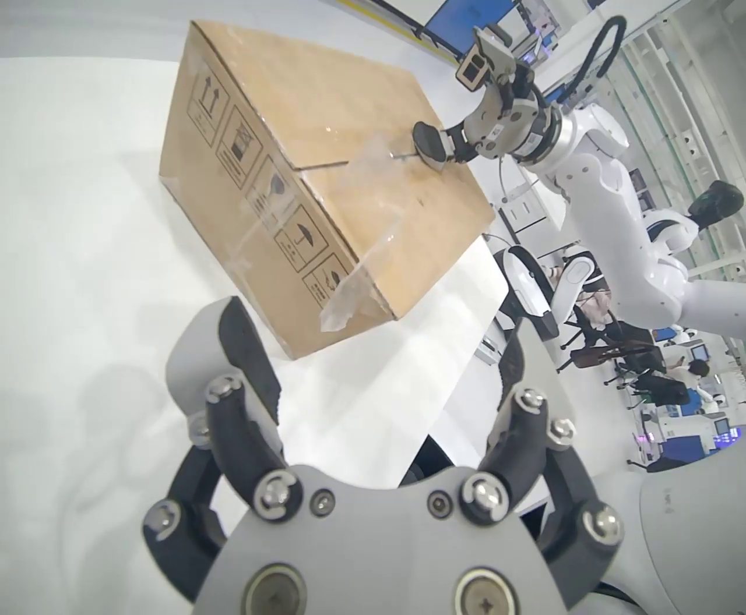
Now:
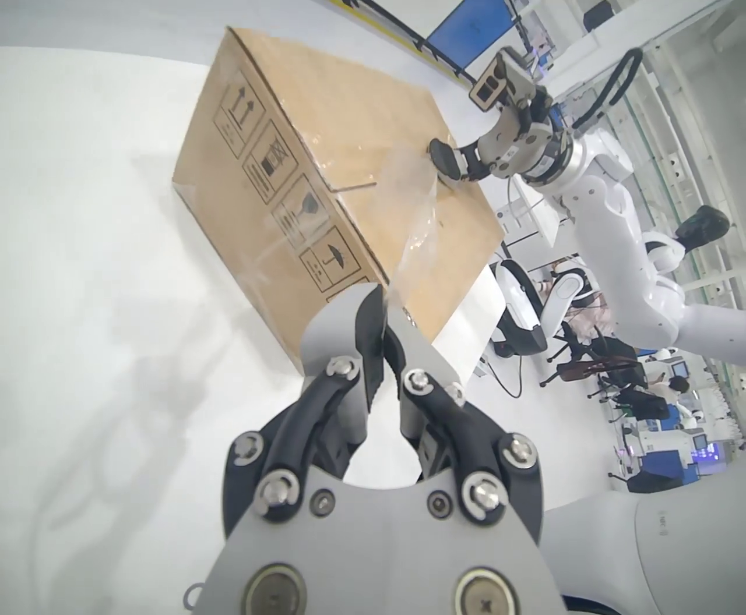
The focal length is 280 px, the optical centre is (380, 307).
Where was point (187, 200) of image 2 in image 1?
[174, 192]
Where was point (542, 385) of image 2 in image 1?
[556, 373]
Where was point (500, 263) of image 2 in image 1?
[507, 250]
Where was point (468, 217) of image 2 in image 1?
[453, 196]
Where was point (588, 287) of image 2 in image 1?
[599, 271]
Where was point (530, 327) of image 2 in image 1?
[540, 313]
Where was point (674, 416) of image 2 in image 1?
[695, 401]
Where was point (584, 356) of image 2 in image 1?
[598, 342]
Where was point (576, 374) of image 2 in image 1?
[591, 360]
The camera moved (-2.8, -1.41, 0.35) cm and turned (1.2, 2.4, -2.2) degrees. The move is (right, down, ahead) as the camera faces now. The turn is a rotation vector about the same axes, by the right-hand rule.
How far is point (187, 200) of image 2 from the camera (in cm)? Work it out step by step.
In image 1: (174, 192)
Lens distortion: too large to triangulate
Depth by eye ≈ 25.2 cm
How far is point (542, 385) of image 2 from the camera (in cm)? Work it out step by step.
In image 1: (556, 373)
Lens distortion: small
Corrected for the turn = (556, 373) rotated by (-1.2, -2.4, 2.2) degrees = (538, 384)
Disparity in x = 538 - 542 = -4 px, too small to triangulate
Depth by eye ≈ 259.3 cm
